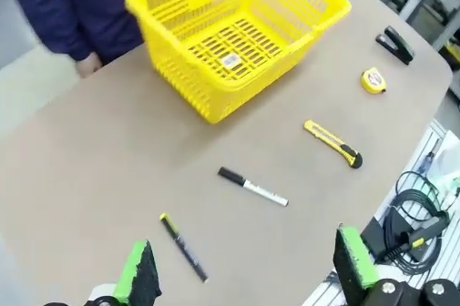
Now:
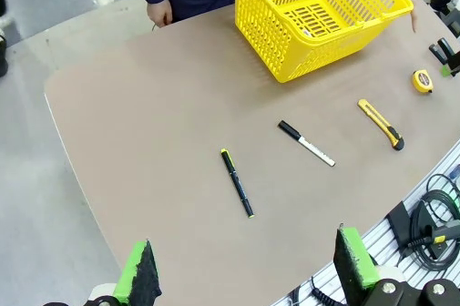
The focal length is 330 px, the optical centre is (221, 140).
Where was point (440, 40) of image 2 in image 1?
[386, 29]
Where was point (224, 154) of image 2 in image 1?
[164, 220]
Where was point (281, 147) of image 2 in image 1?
[225, 197]
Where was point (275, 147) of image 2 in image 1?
[218, 199]
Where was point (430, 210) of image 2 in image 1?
[403, 213]
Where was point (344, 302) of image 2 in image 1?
out of view
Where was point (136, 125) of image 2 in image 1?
[66, 205]
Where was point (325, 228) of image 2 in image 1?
[288, 274]
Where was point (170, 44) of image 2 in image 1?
[87, 103]
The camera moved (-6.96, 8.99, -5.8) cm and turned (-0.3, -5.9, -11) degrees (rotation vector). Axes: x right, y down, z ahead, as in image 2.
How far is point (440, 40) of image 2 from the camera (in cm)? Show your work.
Same point in image 1: (386, 29)
Lens distortion: too large to triangulate
Estimated depth: about 79.2 cm
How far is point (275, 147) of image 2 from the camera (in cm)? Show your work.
Same point in image 1: (218, 199)
Lens distortion: small
Corrected for the turn = (218, 199) rotated by (0.3, 5.9, 11) degrees = (241, 199)
Disparity in y = 199 - 147 = 52 px
Pixels from centre = 199 - 140 = 59 px
Depth = (focal length * move down - pixels from centre * move ahead) / disparity = (330 * 8.99 - 59 * (-5.8)) / 52 = (2966.7 - (-342.2)) / 52 = 3308.9 / 52 = 63.6 cm
